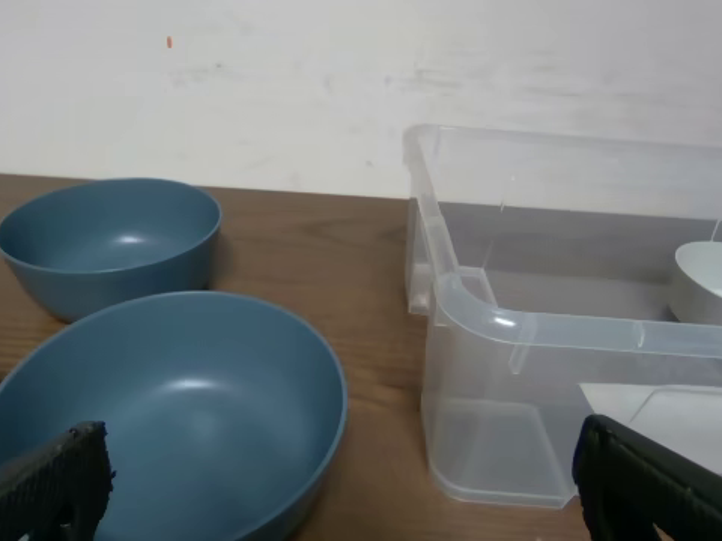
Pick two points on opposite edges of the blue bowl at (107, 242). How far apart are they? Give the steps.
Actual size ≈ 15.6 cm
Edge pixels: (13, 268), (220, 216)
Apparent size = √((220 − 13)² + (268 − 216)²) = 213 px
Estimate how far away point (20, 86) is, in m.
0.56
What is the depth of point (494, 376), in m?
0.21
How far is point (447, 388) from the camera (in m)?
0.23
